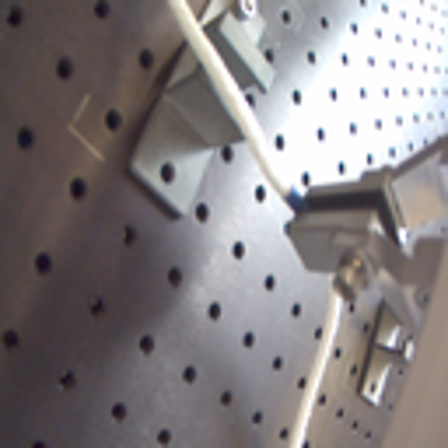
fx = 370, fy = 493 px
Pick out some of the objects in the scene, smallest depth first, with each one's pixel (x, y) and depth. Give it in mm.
gray metal bracket: [187, 124]; 149 mm
gray metal bracket: [386, 351]; 235 mm

